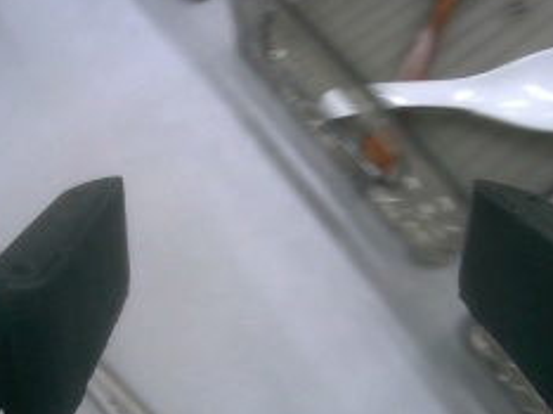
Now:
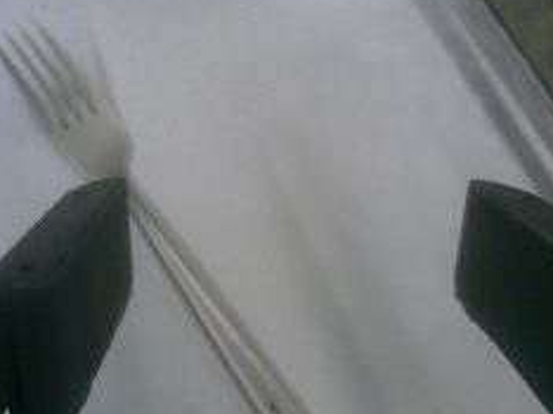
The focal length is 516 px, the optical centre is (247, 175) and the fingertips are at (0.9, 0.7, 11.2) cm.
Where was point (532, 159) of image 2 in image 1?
[296, 176]
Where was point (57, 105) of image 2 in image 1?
out of view
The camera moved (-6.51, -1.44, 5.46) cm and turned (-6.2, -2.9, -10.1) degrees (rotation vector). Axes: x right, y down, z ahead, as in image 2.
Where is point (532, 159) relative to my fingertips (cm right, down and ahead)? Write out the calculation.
Same point in image 1: (296, 176)
Lens distortion: small
Without the rotation = (296, 176) rotated by (6.2, 2.9, 10.1) degrees = (327, 131)
Parallax in x = 327 - 532 = -205 px
Pixels from centre = 327 - 247 = 80 px
Depth = (focal length * move right - pixels from centre * move ahead) / parallax = (516 * (-6.51) - 80 * 5.46) / (-205) = (-3359.16 - 436.8) / (-205) = -3795.96 / (-205) = 18.5 cm
Right of the camera = (x - centre x) * depth / focal length = (532 - 247) * 18.5 / 516 = 10.2 cm
Down from the camera = (y - centre y) * depth / focal length = (159 - 175) * 18.5 / 516 = -0.6 cm
Offset = (right, down, depth) - fingertips = (10.2, -0.6, 18.5) - (0.9, 0.7, 11.2) = (9.3, -1.3, 7.3) cm
If I closed now, would that point be between the fingertips? no
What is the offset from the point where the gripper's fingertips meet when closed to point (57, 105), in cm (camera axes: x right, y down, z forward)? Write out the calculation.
Same point in image 1: out of view, so can't triangulate
Depth by eye ~ 19.8 cm
Right of the camera = (x - centre x) * depth / focal length = (57 - 247) * 19.8 / 516 = -7.3 cm
Down from the camera = (y - centre y) * depth / focal length = (105 - 175) * 19.8 / 516 = -2.7 cm
Offset = (right, down, depth) - fingertips = (-7.3, -2.7, 19.8) - (0.9, 0.7, 11.2) = (-8.2, -3.4, 8.6) cm
If I closed now, would that point be between the fingertips? no
